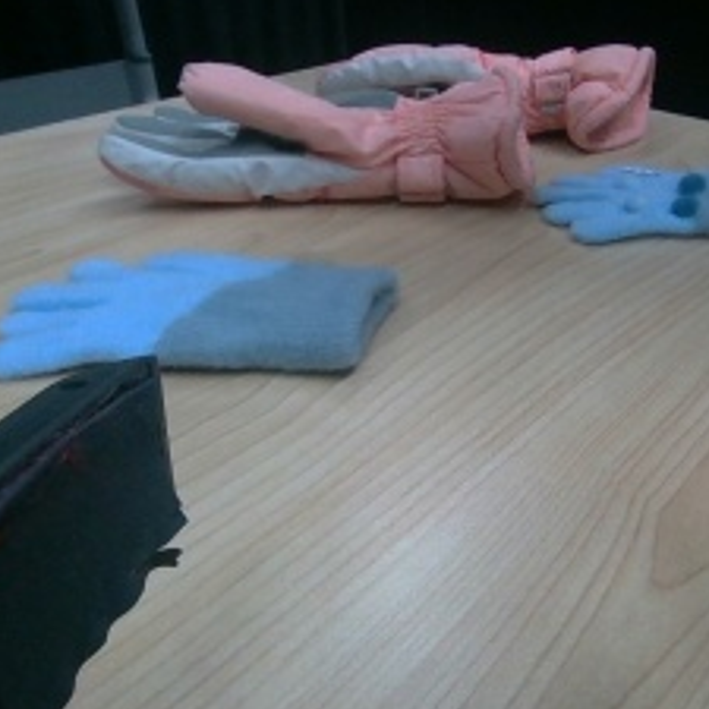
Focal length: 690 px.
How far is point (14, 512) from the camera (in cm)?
6.0
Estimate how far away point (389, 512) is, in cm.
17.4
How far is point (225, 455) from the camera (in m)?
0.190
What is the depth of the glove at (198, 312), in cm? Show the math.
Actual span ≈ 13.7 cm
Opposite edges: (6, 316), (387, 309)
Span in the image = √((387 - 6)² + (316 - 309)²) = 381 px
Depth = focal length × actual span / span in the image = 690 × 13.7 / 381 = 24.8 cm
